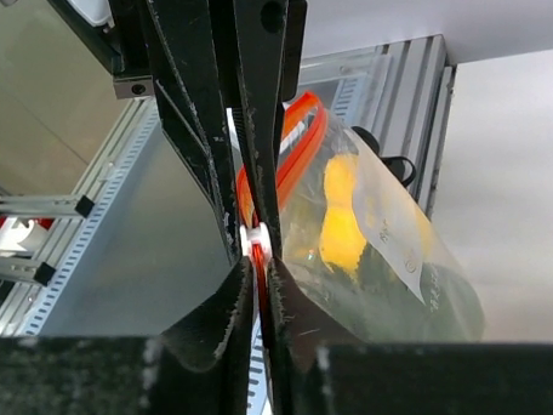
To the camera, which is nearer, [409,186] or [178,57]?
[178,57]

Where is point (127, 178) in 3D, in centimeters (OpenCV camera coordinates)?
(-24.5, -5.1, 73.8)

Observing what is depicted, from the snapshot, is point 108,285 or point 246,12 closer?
point 246,12

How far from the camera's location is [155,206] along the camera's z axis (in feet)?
2.191

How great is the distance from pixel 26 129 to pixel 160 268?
46.50 inches

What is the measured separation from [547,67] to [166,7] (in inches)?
20.20

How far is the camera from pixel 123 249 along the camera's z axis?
25.28 inches

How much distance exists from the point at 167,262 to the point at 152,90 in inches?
16.59

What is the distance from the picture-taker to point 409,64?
60.3 cm

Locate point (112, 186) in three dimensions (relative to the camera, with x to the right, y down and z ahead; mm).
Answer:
(-269, -39, 735)

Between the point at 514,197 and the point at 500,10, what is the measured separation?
253 mm

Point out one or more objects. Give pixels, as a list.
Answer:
- zipper (303,160)

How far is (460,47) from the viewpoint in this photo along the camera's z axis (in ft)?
2.020

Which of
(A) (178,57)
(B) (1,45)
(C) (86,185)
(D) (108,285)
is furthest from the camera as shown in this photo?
(B) (1,45)

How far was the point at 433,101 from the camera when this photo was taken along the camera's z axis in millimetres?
561

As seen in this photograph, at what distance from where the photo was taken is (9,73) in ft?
4.451

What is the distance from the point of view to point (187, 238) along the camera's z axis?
0.605 m

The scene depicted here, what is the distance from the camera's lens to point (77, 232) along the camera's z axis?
701 millimetres
